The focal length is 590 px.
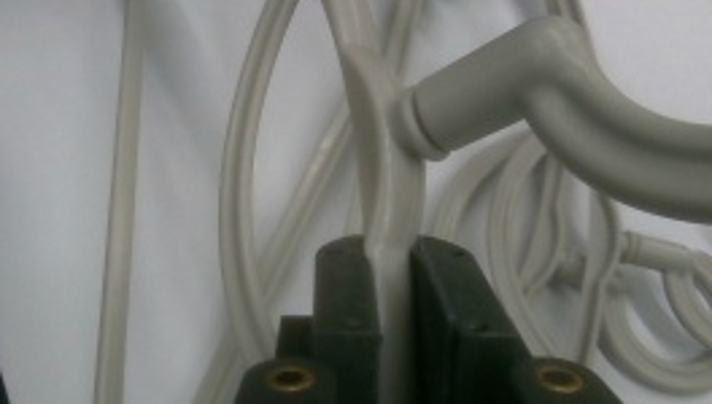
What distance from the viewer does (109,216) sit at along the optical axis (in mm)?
238

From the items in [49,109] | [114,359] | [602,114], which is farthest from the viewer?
[49,109]

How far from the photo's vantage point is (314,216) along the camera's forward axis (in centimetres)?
24.8

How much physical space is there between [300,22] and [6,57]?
0.448 ft

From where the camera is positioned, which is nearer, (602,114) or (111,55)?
(602,114)

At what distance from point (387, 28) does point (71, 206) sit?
16.6cm

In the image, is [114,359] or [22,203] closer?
[114,359]

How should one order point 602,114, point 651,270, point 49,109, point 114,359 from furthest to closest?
point 49,109 → point 651,270 → point 114,359 → point 602,114

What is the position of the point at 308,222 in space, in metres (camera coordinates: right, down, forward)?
(-0.020, 0.009, 0.245)

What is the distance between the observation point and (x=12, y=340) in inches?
8.36

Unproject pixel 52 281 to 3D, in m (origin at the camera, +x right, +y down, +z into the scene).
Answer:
(-0.119, 0.031, 0.223)

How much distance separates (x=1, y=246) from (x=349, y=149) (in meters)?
0.149

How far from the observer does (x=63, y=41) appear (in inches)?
10.74

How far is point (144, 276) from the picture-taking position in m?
0.228

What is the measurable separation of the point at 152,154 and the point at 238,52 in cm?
6.5

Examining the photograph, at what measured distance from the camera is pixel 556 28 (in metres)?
0.073

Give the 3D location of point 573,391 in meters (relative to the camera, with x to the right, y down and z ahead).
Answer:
(0.023, 0.021, 0.063)

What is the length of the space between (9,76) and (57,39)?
1.11 inches

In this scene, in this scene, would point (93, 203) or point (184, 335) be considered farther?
point (93, 203)

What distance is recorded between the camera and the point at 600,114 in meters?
0.068

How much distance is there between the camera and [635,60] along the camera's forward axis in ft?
0.977

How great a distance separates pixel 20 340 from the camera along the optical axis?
0.213 meters

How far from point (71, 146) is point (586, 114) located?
0.235 metres
